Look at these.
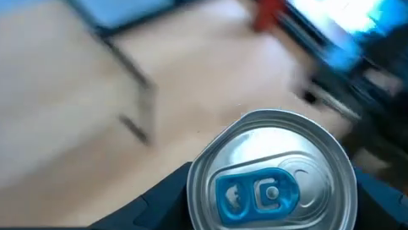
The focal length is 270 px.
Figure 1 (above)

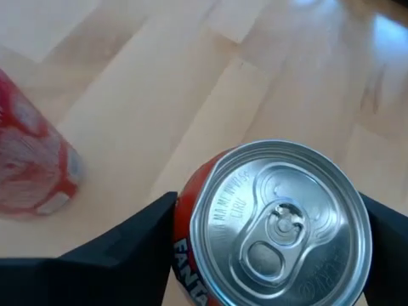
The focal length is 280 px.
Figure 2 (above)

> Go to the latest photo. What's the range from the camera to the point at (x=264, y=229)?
3.1 in
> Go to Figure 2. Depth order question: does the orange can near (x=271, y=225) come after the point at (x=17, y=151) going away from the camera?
No
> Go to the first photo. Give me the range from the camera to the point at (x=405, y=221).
2.2 in
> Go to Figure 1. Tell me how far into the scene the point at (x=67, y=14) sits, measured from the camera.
15.0 in
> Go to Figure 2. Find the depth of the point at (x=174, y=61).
10.7 in
